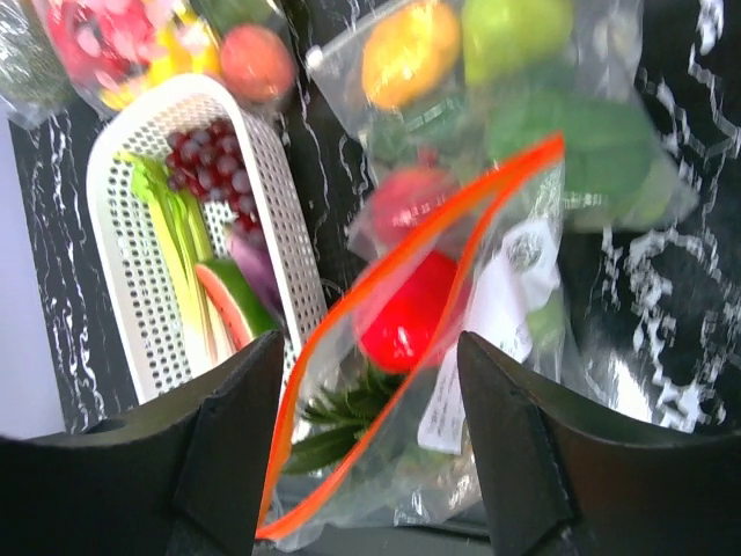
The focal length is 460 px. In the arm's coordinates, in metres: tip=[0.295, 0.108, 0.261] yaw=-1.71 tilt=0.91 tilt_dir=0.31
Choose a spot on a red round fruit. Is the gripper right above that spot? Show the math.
Red round fruit: pixel (395, 333)
Spot straight below the gripper: (525, 282)
Offset right in the picture: about -0.044 m
Offset up in the picture: about -0.019 m
Picture right, in the arm's axes = (cos(yaw), sin(yaw)) = (cos(-1.71), sin(-1.71)) = (-0.139, -0.990)
Picture up, in the arm's axes = (-sin(yaw), cos(yaw)) = (0.990, -0.139)
Move = offset right * picture right + offset up * picture up = -0.044 * (-0.139, -0.990) + (-0.019) * (0.990, -0.139) = (-0.013, 0.046) m
Target = tip + move = (0.295, 0.108) + (-0.013, 0.046) = (0.282, 0.154) m
Length of the move = sqrt((-0.013)^2 + 0.046^2) = 0.048 m
Lined up (within 0.02 m)? 0.048 >= 0.02, so no
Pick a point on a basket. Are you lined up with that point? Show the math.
Basket: pixel (189, 101)
Spot straight below the gripper: (525, 282)
Offset right in the picture: about -0.289 m
Offset up in the picture: about 0.168 m
Picture right, in the arm's axes = (cos(yaw), sin(yaw)) = (cos(-1.71), sin(-1.71)) = (-0.139, -0.990)
Picture up, in the arm's axes = (-sin(yaw), cos(yaw)) = (0.990, -0.139)
Move = offset right * picture right + offset up * picture up = -0.289 * (-0.139, -0.990) + 0.168 * (0.990, -0.139) = (0.206, 0.263) m
Target = tip + move = (0.295, 0.108) + (0.206, 0.263) = (0.501, 0.371) m
Length of the move = sqrt(0.206^2 + 0.263^2) = 0.334 m
Lined up (within 0.02 m)? 0.334 >= 0.02, so no
